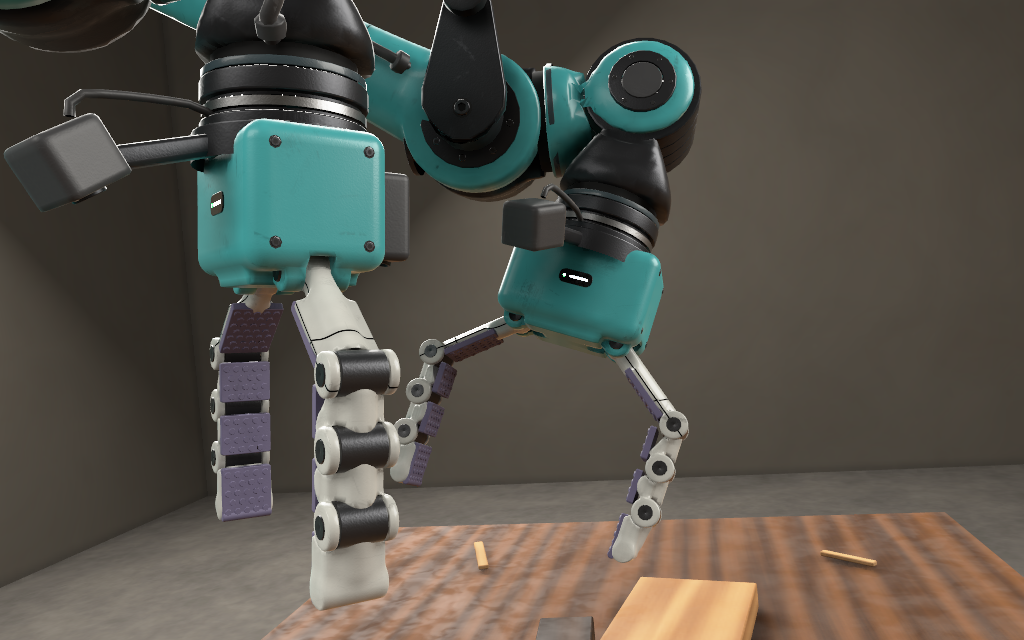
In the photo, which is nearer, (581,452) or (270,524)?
(270,524)

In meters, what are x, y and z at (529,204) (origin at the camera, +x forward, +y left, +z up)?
(0.380, -0.008, 0.056)

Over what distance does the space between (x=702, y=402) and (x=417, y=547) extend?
2.218 metres

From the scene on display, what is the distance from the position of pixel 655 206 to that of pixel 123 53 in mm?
3557

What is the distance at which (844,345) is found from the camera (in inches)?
121.67

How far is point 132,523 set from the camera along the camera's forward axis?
3.179 metres

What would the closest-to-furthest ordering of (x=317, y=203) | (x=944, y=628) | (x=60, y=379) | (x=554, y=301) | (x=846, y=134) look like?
(x=317, y=203), (x=554, y=301), (x=944, y=628), (x=60, y=379), (x=846, y=134)

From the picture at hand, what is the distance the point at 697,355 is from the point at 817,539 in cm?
216.9

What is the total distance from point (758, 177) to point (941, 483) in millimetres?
1319

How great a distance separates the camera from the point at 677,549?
1.079 m

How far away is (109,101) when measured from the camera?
324.8 cm

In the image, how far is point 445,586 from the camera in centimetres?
101.4

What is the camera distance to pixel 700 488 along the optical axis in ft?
9.967

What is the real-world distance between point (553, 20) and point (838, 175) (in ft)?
4.306

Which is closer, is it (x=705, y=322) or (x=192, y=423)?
(x=705, y=322)

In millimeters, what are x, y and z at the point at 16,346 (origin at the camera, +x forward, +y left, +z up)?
(2694, 1698, -91)

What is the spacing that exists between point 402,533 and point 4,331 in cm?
208.3

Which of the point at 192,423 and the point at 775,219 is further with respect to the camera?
the point at 192,423

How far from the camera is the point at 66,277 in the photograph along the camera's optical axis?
2941 millimetres

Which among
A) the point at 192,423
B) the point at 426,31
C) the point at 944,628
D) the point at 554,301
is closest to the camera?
the point at 554,301

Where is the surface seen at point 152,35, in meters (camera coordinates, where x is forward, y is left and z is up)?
(3.562, 1.629, 1.289)

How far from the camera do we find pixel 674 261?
3211 millimetres

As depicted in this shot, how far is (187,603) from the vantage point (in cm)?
225.5
